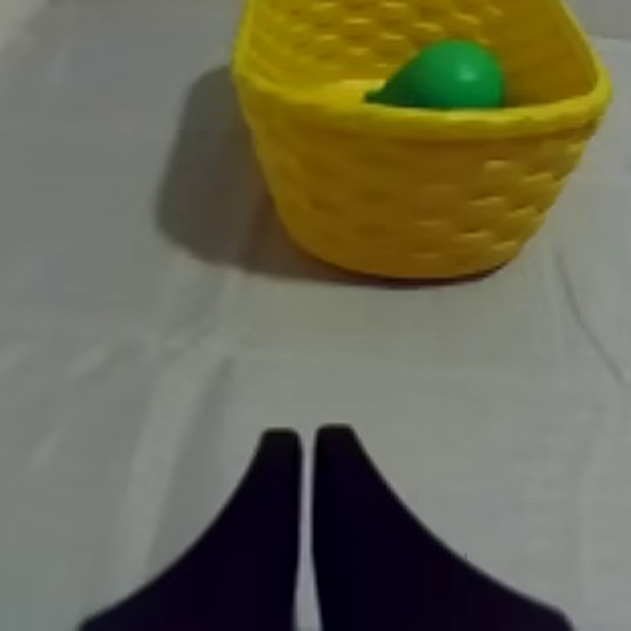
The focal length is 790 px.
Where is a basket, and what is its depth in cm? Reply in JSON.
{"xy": [413, 191], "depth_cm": 36.6}
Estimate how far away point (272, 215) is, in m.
0.461
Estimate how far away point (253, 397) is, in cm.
36.4
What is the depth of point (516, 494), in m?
0.321
